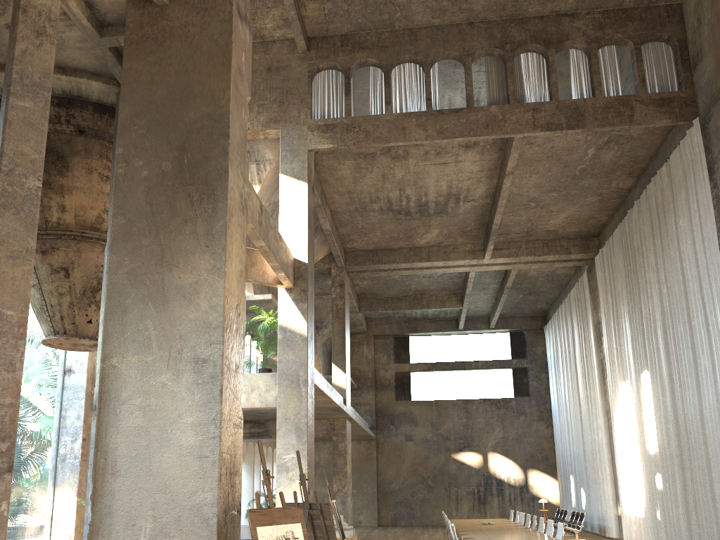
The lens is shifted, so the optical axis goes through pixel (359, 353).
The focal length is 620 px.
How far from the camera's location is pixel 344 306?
2004 cm

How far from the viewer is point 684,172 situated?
12815 mm

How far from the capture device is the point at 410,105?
13551mm

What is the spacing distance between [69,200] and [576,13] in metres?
11.3

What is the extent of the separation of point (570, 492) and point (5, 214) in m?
23.0

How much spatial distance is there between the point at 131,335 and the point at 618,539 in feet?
58.0

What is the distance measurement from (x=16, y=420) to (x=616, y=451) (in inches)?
670

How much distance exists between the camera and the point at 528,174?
15.6 m

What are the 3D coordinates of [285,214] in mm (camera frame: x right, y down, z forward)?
(-1570, -2908, 12952)

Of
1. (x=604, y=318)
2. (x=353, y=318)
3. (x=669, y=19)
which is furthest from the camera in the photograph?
(x=353, y=318)

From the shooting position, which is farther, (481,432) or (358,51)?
(481,432)

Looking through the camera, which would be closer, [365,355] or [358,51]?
[358,51]

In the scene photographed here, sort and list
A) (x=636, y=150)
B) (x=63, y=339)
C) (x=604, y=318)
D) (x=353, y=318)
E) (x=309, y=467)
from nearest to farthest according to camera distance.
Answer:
(x=63, y=339) < (x=309, y=467) < (x=636, y=150) < (x=604, y=318) < (x=353, y=318)

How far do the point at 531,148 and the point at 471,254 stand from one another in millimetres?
5805

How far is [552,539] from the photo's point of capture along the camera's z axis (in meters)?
10.7

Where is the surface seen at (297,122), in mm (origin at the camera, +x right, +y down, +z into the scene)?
(-1347, -4998, 13377)

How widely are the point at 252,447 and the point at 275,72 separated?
14.0m

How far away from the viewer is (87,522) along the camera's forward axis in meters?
6.28

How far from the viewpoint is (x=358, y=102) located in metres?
19.6

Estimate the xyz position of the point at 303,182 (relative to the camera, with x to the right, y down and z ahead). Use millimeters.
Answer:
(-1197, -3618, 13065)

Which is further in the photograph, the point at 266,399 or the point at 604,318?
the point at 604,318

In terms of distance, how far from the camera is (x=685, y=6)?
12.8 metres

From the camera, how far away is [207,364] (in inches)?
205
